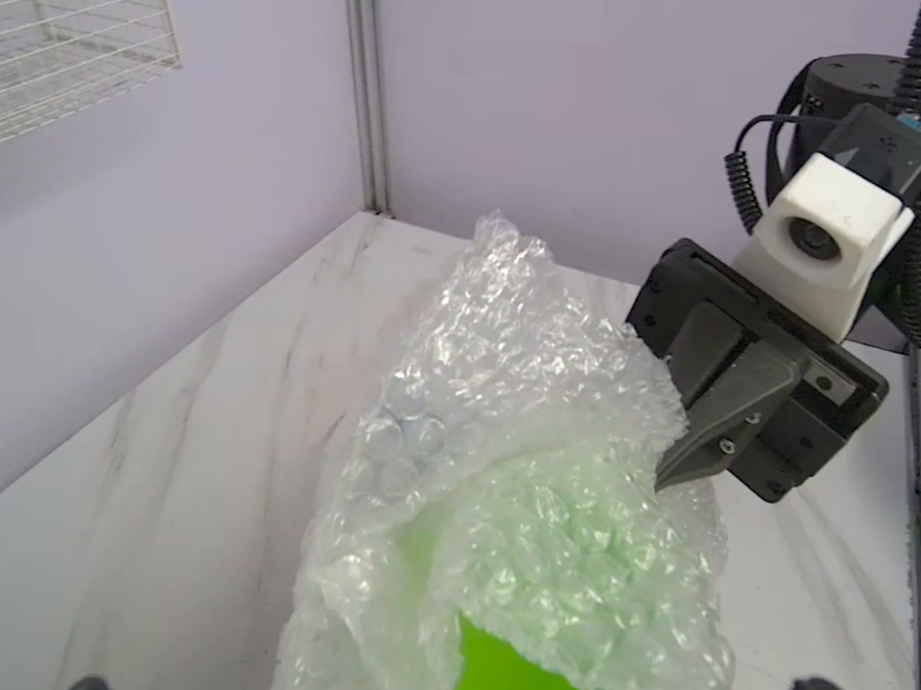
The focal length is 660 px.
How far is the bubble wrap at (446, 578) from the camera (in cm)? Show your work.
Actual size ≈ 8.7 cm
Edges: (297, 578), (714, 578)
Apparent size = 714 − 297 = 417 px
Depth = focal length × actual size / apparent size = 660 × 8.7 / 417 = 13.8 cm
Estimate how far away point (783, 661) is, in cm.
47.5
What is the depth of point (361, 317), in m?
0.78
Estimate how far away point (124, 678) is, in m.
0.45
